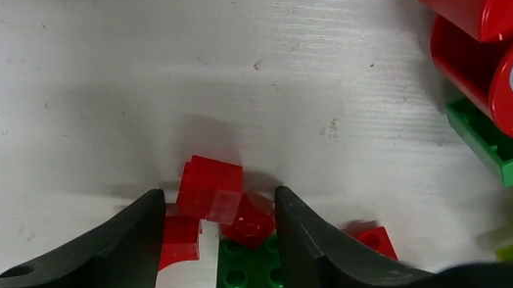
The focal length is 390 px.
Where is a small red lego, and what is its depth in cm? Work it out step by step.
Position in the image: (254, 223)
Opposite edges: (237, 243), (267, 199)
Apparent size = sqrt((267 - 237)**2 + (243 - 199)**2) = 53 px
Actual size ~ 2.1 cm
Distance = focal length * actual size / apparent size = 390 * 2.1 / 53 = 15.5 cm
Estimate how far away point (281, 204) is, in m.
0.125
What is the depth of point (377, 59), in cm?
12.2
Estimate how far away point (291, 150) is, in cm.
14.0
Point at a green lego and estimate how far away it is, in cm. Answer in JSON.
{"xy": [249, 282], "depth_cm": 14.3}
